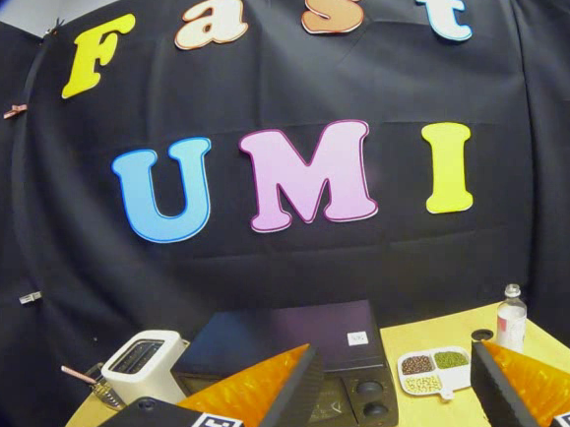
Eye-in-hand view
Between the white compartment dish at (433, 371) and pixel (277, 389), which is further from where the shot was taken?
The white compartment dish at (433, 371).
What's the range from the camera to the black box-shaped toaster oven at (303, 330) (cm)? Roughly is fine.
50 centimeters.
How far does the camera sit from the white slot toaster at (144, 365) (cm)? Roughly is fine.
49 centimeters.
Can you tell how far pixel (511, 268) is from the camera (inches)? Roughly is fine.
35 inches.
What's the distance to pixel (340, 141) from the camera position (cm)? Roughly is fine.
88 centimeters.
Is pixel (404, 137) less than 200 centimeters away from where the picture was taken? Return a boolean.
True
